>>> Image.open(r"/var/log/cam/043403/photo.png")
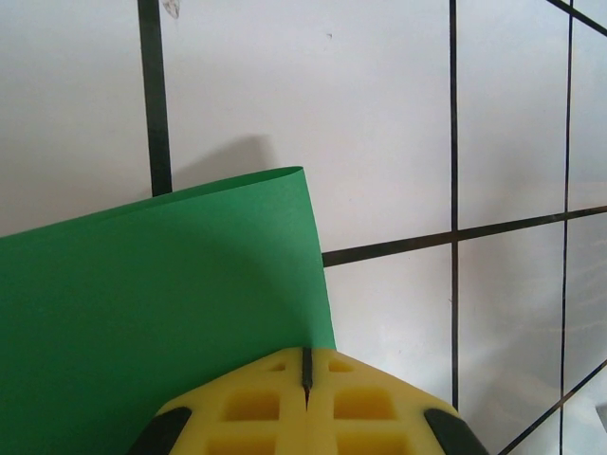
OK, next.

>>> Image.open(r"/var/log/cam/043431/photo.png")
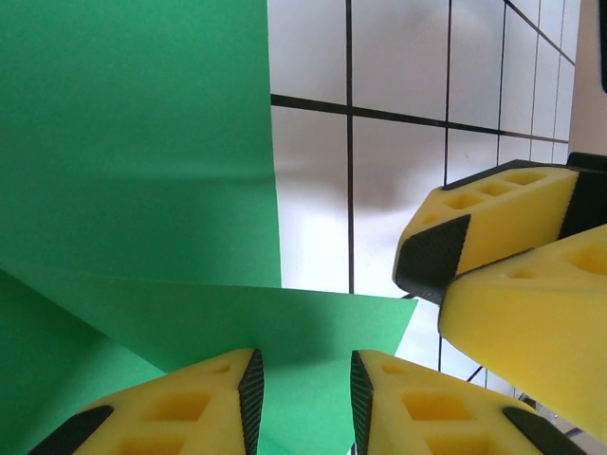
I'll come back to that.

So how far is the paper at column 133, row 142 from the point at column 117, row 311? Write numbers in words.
four centimetres

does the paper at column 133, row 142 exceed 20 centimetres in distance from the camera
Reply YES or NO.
NO

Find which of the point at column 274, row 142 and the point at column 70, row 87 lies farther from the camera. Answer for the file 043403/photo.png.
the point at column 274, row 142

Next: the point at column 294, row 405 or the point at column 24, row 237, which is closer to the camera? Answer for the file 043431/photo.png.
the point at column 24, row 237

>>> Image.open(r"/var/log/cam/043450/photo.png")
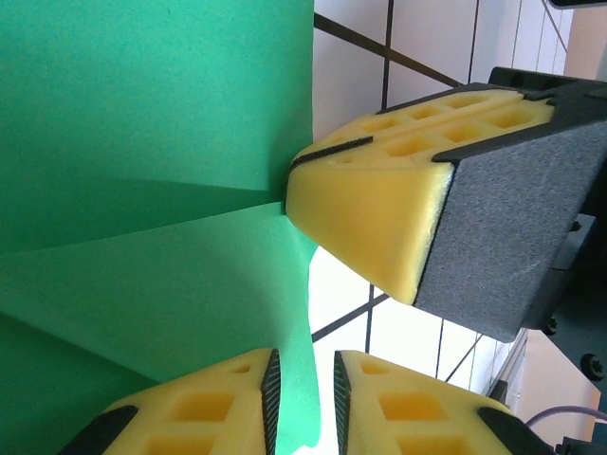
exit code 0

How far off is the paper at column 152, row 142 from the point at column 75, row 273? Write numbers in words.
three centimetres

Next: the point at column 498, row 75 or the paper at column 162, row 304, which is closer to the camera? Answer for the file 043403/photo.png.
the paper at column 162, row 304

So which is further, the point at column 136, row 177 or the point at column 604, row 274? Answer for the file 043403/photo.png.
the point at column 604, row 274

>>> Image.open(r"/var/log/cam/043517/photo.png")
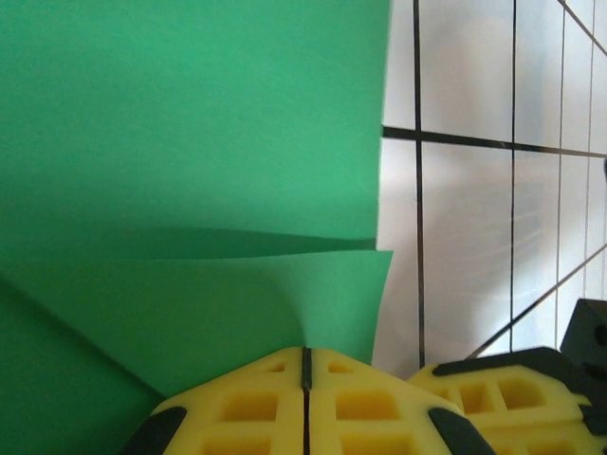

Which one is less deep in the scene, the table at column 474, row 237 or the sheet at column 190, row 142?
the sheet

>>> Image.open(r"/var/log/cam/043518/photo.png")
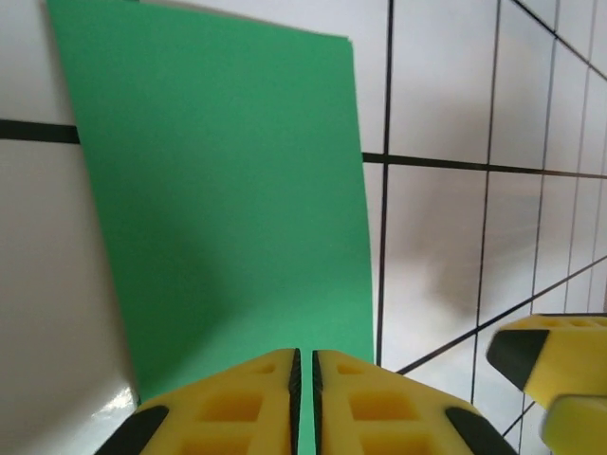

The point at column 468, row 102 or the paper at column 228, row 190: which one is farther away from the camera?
the point at column 468, row 102

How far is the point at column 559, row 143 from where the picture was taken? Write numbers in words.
thirty centimetres

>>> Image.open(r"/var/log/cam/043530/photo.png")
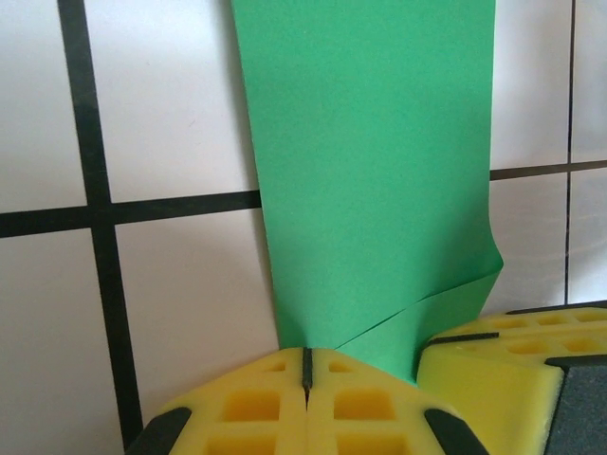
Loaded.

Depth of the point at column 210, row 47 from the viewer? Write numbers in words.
eight centimetres

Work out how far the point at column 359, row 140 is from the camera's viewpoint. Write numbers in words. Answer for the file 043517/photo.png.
eleven centimetres

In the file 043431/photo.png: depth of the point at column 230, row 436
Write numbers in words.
six centimetres

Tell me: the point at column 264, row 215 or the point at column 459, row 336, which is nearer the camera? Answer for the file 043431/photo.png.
the point at column 459, row 336

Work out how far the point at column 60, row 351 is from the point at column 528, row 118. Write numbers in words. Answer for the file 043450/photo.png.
eleven centimetres

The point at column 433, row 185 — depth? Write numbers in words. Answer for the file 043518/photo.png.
eighteen centimetres

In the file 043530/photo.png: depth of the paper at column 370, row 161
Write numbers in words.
ten centimetres

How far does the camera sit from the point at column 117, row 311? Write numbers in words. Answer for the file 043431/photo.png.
eight centimetres

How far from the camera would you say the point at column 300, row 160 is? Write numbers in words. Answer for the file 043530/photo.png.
nine centimetres

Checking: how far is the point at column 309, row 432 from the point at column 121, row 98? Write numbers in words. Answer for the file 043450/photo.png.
twelve centimetres

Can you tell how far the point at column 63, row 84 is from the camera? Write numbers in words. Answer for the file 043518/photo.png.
eight centimetres

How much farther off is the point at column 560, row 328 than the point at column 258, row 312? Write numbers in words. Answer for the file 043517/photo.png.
twenty-one centimetres

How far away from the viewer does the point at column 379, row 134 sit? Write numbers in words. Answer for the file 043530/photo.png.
ten centimetres

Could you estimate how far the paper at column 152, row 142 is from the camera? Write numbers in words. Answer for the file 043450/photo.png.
eight centimetres

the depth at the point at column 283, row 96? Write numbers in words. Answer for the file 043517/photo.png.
nine centimetres

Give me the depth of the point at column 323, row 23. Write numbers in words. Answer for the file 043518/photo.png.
thirteen centimetres

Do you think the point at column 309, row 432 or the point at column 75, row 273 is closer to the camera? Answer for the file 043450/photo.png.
the point at column 75, row 273

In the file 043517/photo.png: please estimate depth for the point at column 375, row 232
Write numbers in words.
twelve centimetres

